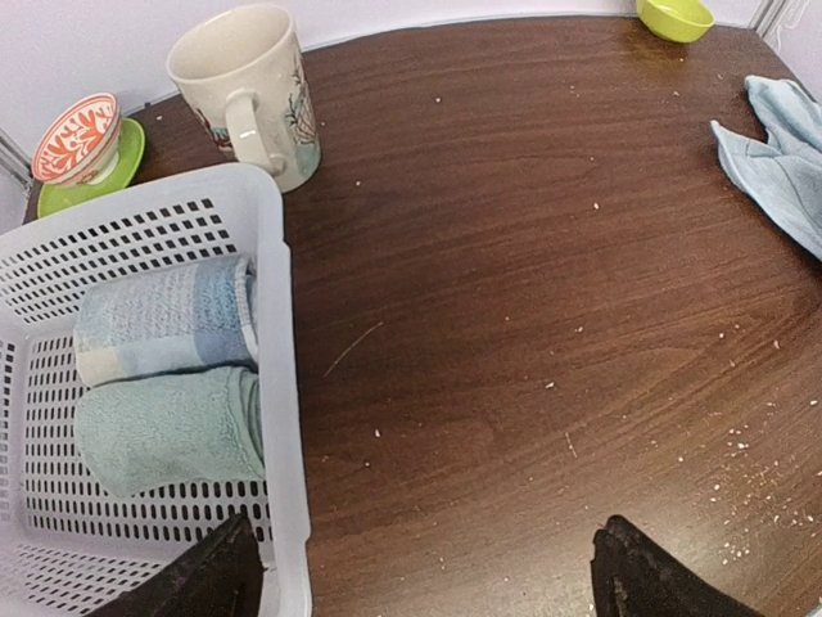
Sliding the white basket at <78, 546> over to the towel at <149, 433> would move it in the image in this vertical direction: up.
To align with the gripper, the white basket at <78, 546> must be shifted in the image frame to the right.
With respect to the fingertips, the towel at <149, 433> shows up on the left side of the frame.
